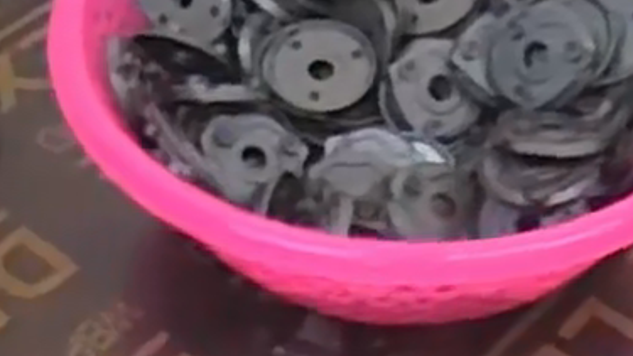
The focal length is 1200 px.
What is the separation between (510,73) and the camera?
1.524 feet

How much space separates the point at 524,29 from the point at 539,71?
19 mm

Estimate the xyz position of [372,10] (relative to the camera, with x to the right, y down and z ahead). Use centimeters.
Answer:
(2.2, -6.6, 47.8)

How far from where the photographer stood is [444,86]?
48.5 cm

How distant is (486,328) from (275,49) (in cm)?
13.9

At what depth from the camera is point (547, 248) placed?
1.308 ft

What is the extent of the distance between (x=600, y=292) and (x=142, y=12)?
0.691ft

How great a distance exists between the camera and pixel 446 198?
457 millimetres

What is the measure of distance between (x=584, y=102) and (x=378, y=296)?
0.13 m

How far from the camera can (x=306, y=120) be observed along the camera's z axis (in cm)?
47.7

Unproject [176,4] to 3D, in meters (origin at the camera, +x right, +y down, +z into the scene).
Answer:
(-0.057, -0.070, 0.487)

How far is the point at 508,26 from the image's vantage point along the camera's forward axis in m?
0.47

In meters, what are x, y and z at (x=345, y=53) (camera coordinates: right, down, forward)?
(0.012, -0.050, 0.485)

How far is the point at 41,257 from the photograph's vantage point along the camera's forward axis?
0.48 meters

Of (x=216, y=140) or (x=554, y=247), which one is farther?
(x=216, y=140)

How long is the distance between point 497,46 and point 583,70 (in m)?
0.04

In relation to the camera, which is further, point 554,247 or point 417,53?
point 417,53

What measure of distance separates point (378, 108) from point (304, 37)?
0.138 feet

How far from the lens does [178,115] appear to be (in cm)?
47.1

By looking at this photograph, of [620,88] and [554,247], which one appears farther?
[620,88]

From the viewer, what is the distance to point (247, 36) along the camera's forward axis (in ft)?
1.63
